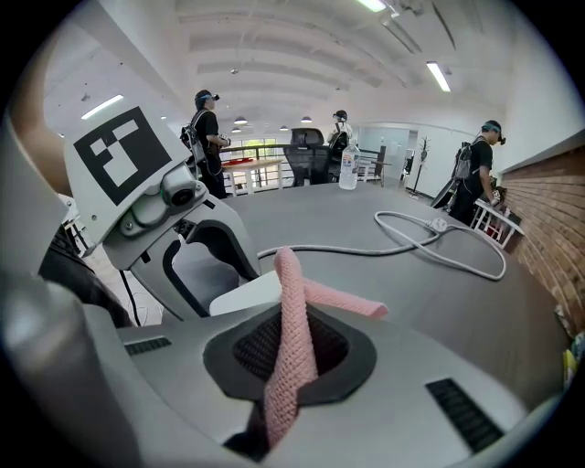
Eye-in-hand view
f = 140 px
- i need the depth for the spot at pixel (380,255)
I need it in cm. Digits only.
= 20.8
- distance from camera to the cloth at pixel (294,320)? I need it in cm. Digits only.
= 7.7
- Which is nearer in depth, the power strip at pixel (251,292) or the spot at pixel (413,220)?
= power strip at pixel (251,292)
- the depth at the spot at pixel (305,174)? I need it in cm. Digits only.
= 140.4
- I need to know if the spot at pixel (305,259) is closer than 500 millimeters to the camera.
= Yep
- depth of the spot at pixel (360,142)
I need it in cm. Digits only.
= 448.1
